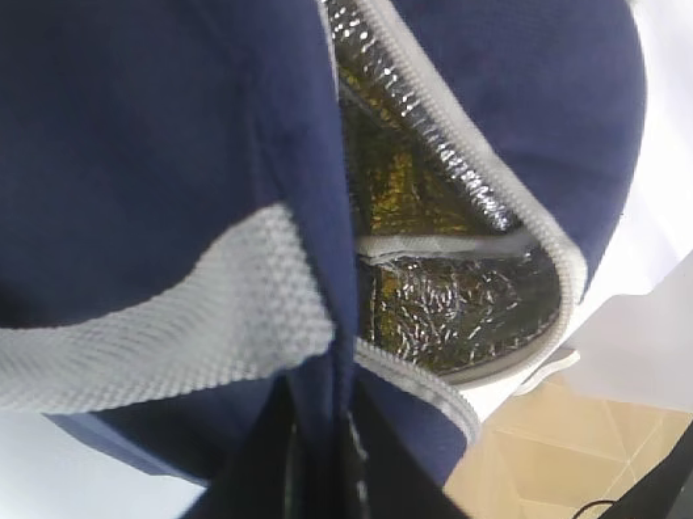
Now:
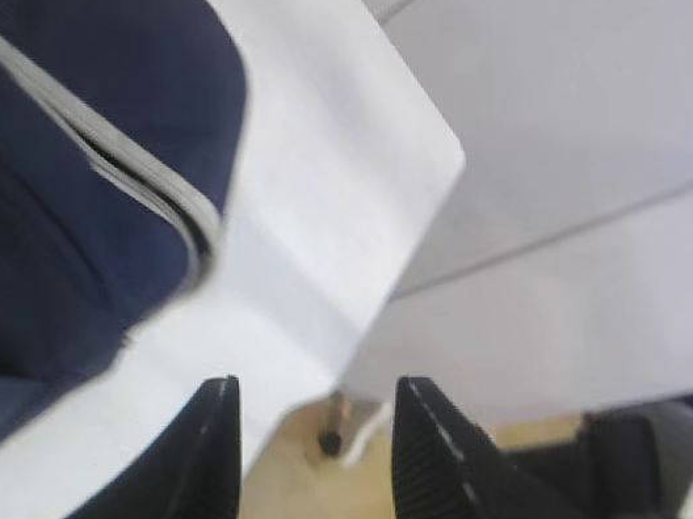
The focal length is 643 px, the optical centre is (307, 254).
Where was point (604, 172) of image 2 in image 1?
out of view
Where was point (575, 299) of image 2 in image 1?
out of view
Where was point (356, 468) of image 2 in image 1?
[526, 396]
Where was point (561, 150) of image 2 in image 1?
out of view
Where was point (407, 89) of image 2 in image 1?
out of view
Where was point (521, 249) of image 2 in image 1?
out of view
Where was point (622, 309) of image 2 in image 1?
out of view
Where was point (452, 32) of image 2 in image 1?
out of view
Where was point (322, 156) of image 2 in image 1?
[691, 76]
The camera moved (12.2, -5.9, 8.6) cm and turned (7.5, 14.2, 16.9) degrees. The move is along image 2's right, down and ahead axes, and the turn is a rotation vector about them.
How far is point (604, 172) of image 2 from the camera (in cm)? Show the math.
Same point in image 1: out of view, so can't triangulate
Estimated depth ≈ 80.3 cm
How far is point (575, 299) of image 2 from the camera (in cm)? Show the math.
Same point in image 1: out of view, so can't triangulate
Estimated depth ≈ 95.5 cm
